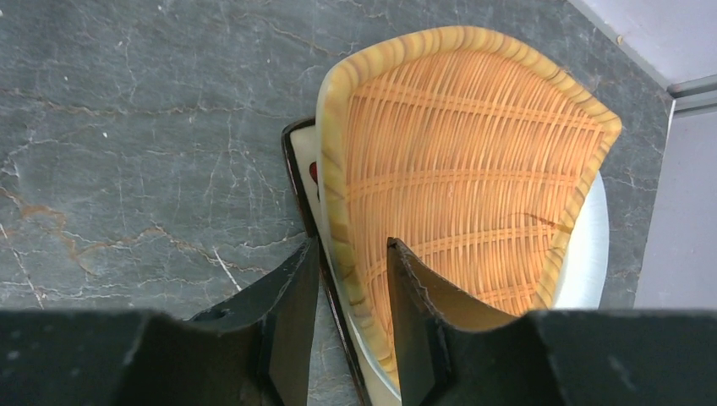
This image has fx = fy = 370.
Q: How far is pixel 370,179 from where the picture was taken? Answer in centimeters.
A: 15.9
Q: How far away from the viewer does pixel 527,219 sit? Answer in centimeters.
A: 24.2
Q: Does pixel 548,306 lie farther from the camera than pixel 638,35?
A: no
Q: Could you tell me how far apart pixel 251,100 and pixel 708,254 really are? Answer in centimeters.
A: 45.5
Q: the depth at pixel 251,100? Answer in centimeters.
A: 20.5
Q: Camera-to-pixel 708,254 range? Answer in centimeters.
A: 36.4
